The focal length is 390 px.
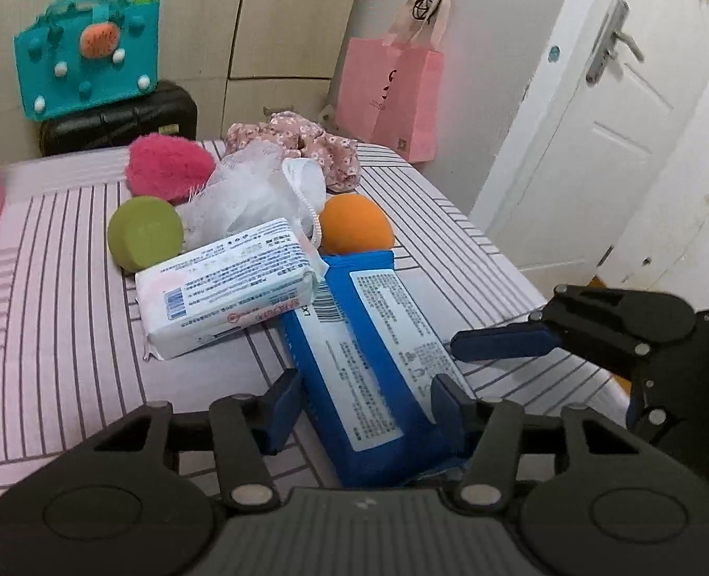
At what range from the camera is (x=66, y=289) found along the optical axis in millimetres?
166

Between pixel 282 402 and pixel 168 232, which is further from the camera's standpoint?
pixel 168 232

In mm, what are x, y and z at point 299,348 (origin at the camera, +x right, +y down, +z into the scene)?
(-24, 26, 169)

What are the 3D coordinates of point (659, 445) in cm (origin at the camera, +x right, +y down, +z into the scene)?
(10.6, 5.5, 9.7)

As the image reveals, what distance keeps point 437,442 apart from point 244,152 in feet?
0.601

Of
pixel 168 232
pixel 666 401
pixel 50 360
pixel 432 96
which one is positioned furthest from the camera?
pixel 432 96

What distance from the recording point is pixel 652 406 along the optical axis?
0.112m

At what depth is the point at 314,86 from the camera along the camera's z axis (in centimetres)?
108.7

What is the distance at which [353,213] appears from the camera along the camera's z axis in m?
0.224

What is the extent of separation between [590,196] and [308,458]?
1.144 meters

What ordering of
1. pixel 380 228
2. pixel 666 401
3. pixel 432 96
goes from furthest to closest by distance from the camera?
pixel 432 96
pixel 380 228
pixel 666 401

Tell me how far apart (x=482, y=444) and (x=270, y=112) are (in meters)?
1.170

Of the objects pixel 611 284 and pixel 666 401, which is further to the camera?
pixel 611 284

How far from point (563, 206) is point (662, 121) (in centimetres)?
52.5

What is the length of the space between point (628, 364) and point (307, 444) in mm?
143

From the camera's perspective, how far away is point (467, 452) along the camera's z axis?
0.105 meters

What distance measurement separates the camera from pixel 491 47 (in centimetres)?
64.4

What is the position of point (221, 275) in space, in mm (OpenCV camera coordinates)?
(-58, -5, 163)

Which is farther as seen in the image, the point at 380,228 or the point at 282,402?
the point at 380,228

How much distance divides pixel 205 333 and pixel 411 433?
9.5 centimetres

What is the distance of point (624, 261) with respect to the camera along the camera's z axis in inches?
52.35

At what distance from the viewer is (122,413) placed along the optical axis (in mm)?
134

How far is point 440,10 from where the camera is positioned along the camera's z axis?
0.691 metres
